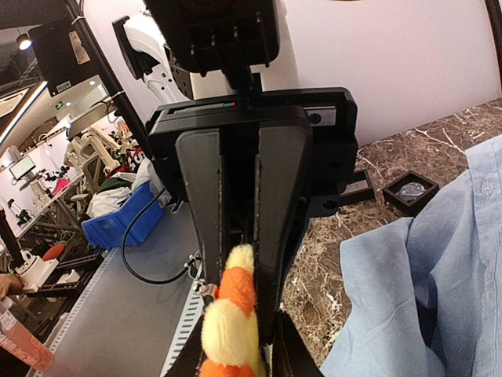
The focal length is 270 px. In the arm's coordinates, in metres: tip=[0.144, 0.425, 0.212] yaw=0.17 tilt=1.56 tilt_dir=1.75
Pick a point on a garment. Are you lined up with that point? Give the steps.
Garment: pixel (436, 258)
Going straight down, the gripper lands at: (245, 325)
Error right in the picture ≈ 0.133 m
Error up in the picture ≈ 0.080 m
Picture right, in the arm's axes = (cos(yaw), sin(yaw)) = (cos(0.17), sin(0.17)) = (0.986, 0.169)
Picture up, in the arm's axes = (-sin(yaw), cos(yaw)) = (-0.169, 0.986)
Move = error right × picture right + error up × picture up = 0.133 × (0.986, 0.169) + 0.080 × (-0.169, 0.986) = (0.118, 0.101) m
Target = tip + move = (0.144, 0.425) + (0.118, 0.101) = (0.262, 0.526) m
Length of the move = √(0.118² + 0.101²) = 0.155 m
Lined up (within 0.02 m)? 0.155 ≥ 0.02, so no
